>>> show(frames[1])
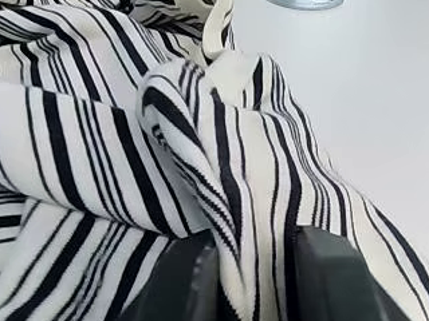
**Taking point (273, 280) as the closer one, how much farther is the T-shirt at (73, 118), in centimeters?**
4.4 cm.

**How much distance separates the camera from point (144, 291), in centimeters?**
6.7 cm.

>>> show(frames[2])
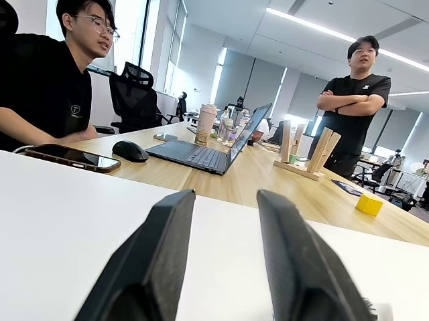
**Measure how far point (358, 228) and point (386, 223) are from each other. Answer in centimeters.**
15.0 cm.

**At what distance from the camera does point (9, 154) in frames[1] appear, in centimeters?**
13.0 cm.

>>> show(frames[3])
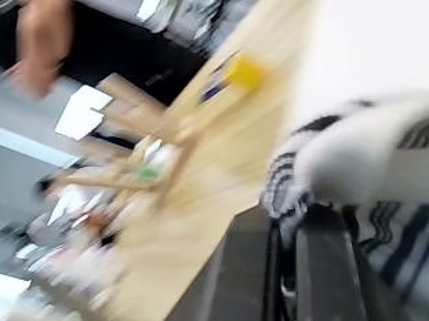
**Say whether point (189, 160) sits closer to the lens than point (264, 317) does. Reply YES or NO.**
NO.

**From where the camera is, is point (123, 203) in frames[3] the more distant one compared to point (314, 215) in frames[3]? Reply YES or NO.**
YES.

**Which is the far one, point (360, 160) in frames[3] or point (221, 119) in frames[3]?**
Point (221, 119) in frames[3].

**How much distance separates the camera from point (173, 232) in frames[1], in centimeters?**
11.2 cm.

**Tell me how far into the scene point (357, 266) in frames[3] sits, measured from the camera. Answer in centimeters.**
6.6 cm.

